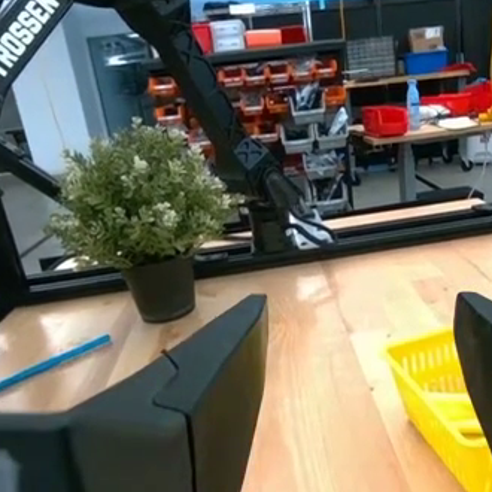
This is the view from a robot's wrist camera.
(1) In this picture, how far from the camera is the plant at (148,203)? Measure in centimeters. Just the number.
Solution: 49.2
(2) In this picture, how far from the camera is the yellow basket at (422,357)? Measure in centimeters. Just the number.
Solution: 36.0
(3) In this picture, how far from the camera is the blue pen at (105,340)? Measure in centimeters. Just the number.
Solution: 52.5
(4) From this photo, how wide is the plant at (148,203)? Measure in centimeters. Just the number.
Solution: 16.9
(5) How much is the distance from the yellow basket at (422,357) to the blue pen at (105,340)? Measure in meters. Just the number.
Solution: 0.353
